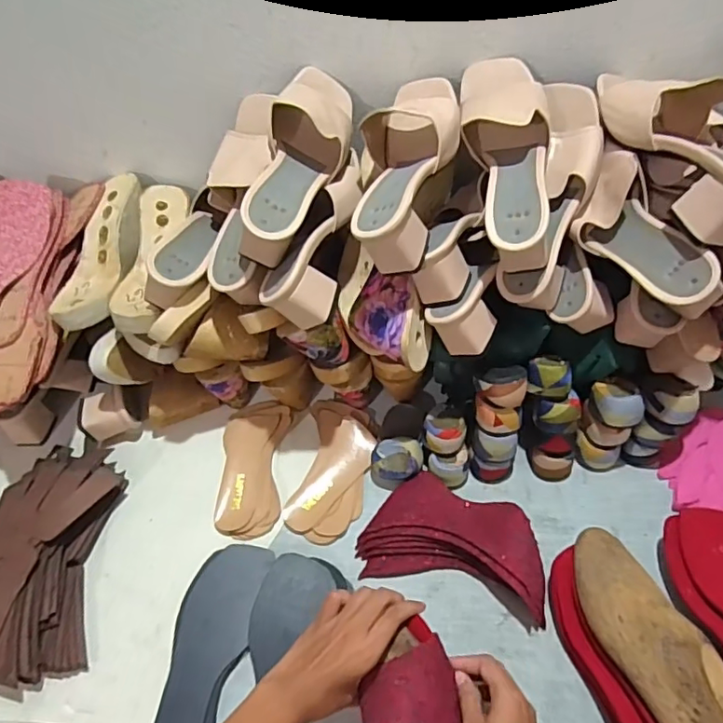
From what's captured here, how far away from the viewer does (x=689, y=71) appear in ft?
1.929

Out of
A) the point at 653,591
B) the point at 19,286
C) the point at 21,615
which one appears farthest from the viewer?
the point at 19,286

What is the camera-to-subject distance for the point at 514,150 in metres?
0.549

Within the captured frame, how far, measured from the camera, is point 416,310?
1.867 ft

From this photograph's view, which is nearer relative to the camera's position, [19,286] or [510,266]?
[510,266]

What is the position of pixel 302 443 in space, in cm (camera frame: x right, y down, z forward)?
(-7.8, 10.8, 72.7)

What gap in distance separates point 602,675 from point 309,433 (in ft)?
1.369

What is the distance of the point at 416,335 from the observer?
574 millimetres

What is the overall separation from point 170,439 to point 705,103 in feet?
2.391

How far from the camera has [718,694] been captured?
0.430 meters

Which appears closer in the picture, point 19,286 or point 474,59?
point 474,59

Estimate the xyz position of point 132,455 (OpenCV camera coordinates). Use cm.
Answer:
(-30.4, 12.5, 73.1)

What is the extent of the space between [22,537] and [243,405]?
28.9 centimetres

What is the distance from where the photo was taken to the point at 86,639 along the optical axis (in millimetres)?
601

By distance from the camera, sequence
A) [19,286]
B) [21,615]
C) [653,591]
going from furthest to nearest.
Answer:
1. [19,286]
2. [21,615]
3. [653,591]

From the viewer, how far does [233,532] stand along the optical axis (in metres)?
0.654

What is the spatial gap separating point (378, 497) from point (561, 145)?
0.451 meters

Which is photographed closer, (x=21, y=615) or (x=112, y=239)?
(x=21, y=615)

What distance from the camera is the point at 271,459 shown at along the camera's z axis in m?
0.705

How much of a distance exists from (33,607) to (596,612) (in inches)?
22.55

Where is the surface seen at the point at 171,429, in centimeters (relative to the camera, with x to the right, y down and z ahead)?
(-26.2, 9.5, 75.9)

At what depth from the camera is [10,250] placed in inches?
25.73

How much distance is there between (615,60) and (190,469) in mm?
680
